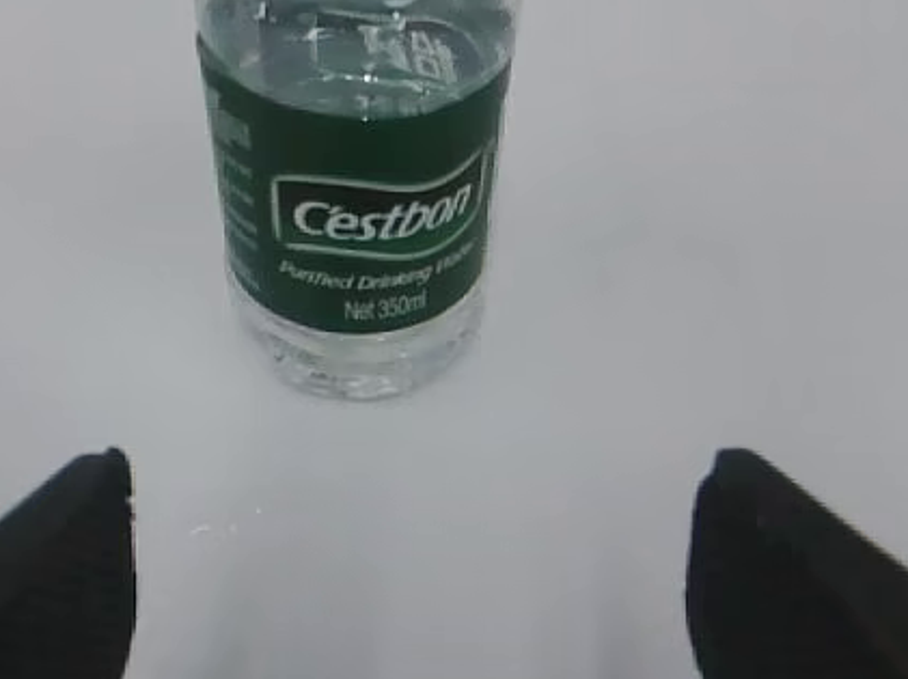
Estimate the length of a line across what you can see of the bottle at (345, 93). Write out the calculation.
True size ≈ 5.4 cm
Opposite edges: (208, 93), (505, 93)
Apparent size = 505 − 208 = 297 px
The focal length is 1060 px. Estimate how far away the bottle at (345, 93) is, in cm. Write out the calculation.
Depth = focal length × true size ÷ apparent size = 1060 × 5.4 ÷ 297 = 19.3 cm
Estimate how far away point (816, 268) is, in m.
0.267
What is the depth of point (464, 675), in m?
0.190
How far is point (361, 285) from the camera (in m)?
0.207
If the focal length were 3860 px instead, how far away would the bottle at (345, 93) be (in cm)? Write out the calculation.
Depth = focal length × true size ÷ apparent size = 3860 × 5.4 ÷ 297 = 70.2 cm
